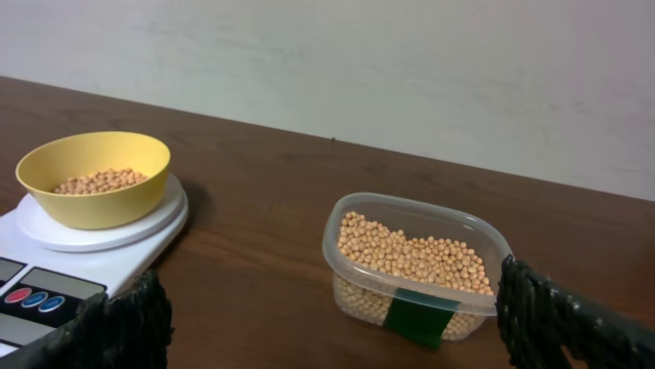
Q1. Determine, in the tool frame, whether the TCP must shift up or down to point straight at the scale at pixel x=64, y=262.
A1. Down.

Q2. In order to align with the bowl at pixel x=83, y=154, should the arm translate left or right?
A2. Left.

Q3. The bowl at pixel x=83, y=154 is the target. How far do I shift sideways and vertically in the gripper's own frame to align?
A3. 25 cm left, 4 cm down.

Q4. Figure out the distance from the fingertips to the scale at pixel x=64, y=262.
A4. 28 cm.

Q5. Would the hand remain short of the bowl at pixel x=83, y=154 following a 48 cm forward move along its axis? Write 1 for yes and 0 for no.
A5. 0

